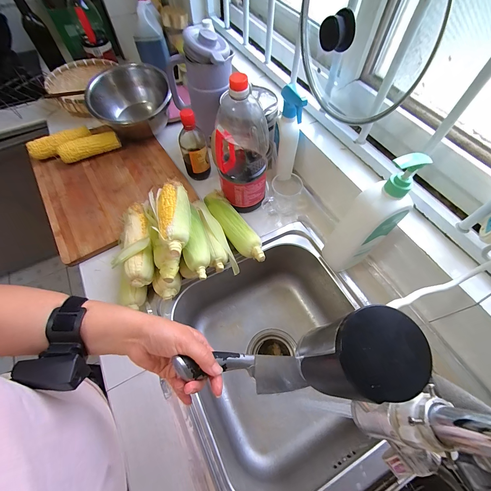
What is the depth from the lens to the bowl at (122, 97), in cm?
74.8
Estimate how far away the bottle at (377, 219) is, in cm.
44.7
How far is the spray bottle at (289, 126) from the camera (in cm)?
59.7
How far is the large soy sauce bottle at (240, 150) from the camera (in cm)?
53.9
